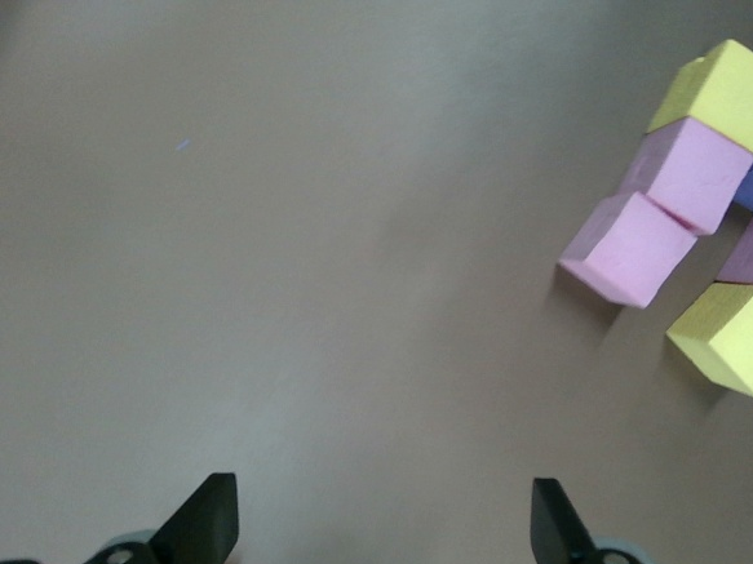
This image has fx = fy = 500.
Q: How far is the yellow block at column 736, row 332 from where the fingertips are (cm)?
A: About 33.0 cm.
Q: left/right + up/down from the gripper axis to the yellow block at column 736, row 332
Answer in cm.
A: Right by 25.0 cm, then up by 3.1 cm.
